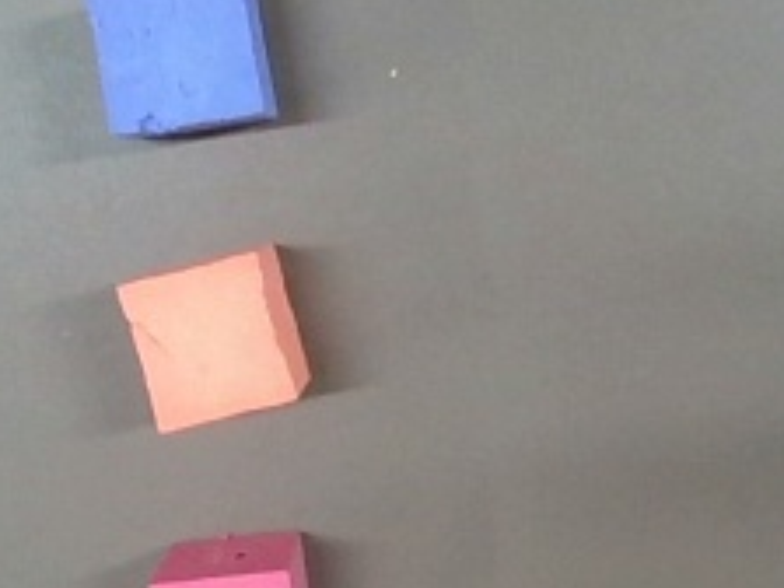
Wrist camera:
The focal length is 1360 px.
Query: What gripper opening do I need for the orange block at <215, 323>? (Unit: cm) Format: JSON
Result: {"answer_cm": 6.3}
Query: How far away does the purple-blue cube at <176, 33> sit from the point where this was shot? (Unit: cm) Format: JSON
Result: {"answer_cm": 52.3}
